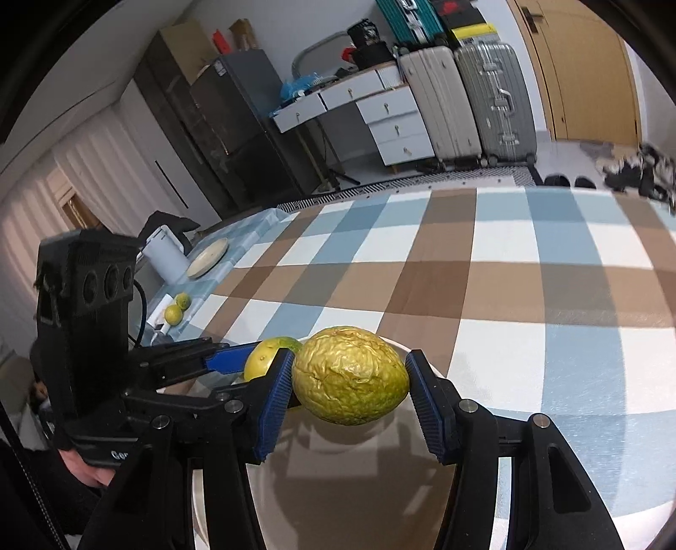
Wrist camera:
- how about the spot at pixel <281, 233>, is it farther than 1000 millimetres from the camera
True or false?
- False
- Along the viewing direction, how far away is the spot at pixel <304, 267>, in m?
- 0.325 metres
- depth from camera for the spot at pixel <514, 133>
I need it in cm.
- 101.2 centimetres
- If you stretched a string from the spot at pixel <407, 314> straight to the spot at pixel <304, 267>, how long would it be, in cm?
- 16.6 centimetres
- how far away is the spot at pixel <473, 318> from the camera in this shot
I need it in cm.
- 17.5 centimetres
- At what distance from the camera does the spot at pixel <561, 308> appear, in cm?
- 14.2 centimetres
